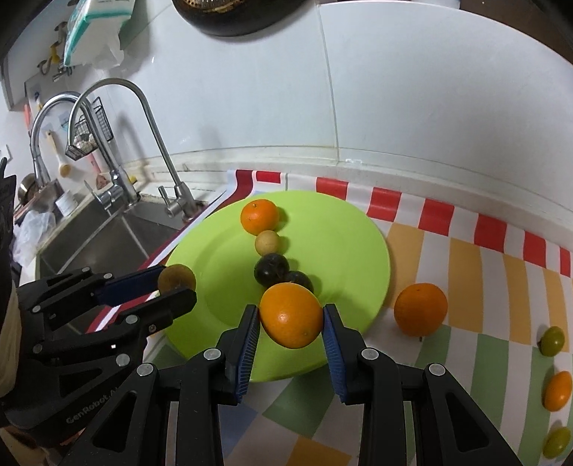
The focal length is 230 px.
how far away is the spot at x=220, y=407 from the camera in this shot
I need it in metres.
The camera is 0.123m from the spot at x=220, y=407.

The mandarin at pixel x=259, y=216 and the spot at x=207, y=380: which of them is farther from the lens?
The mandarin at pixel x=259, y=216 is the more distant one.

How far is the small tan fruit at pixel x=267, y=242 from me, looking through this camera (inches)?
Approximately 8.3in.

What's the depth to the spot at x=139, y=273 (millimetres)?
About 132mm.

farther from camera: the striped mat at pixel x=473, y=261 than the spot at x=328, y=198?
no

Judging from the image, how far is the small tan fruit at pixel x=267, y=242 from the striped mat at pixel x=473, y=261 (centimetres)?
I get 20.9cm.

